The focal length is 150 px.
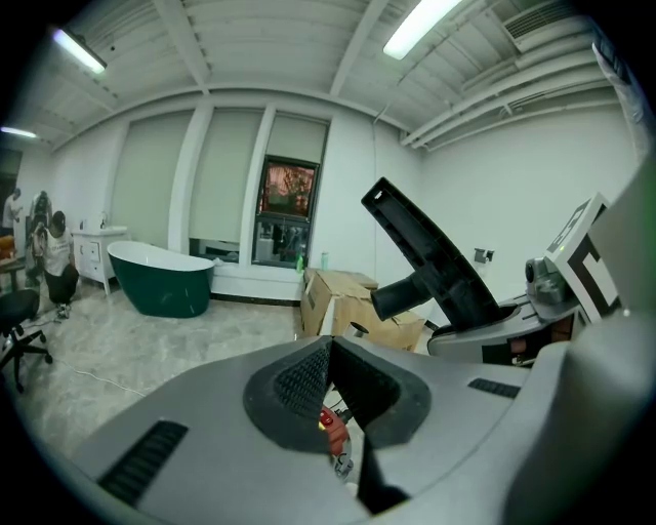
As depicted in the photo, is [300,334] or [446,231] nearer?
[300,334]

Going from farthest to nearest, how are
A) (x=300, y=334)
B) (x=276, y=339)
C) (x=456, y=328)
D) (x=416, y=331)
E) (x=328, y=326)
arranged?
(x=300, y=334)
(x=276, y=339)
(x=416, y=331)
(x=328, y=326)
(x=456, y=328)

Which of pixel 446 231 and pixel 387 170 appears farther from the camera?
pixel 387 170

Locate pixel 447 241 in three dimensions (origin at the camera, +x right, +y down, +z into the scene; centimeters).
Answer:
(11.8, -1.9, 13.4)

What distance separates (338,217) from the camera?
1.886 m

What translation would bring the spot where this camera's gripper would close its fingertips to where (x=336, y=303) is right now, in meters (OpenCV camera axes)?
(0.025, 0.172, 0.681)

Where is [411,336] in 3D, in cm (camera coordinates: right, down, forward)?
(59.9, 56.8, 99.7)

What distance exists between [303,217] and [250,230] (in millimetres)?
701

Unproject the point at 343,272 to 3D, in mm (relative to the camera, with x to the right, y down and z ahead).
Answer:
(167, 149, 1883)

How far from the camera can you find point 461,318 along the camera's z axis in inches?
4.82

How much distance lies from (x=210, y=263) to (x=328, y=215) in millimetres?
1463

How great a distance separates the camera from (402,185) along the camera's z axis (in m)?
2.006

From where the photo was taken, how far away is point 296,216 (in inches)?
78.18

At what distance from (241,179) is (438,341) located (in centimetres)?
218.3

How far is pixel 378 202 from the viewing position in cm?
19.4

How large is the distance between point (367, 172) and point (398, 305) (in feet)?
7.000

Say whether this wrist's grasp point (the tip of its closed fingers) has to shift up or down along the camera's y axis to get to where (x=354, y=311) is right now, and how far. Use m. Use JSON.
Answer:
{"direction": "down", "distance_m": 0.226}

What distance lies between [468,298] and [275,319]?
1.718 meters

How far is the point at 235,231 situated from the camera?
5.605ft

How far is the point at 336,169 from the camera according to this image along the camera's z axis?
5.837 ft

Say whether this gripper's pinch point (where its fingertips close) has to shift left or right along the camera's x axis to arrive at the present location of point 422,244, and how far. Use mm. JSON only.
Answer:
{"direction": "right", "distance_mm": 93}

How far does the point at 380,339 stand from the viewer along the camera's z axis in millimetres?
878

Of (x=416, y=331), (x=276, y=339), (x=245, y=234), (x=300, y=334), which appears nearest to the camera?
(x=416, y=331)

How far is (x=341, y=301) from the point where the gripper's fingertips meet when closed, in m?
0.708

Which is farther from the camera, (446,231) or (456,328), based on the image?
(446,231)

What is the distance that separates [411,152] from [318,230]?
6.379 ft

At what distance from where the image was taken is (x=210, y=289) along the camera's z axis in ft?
4.643
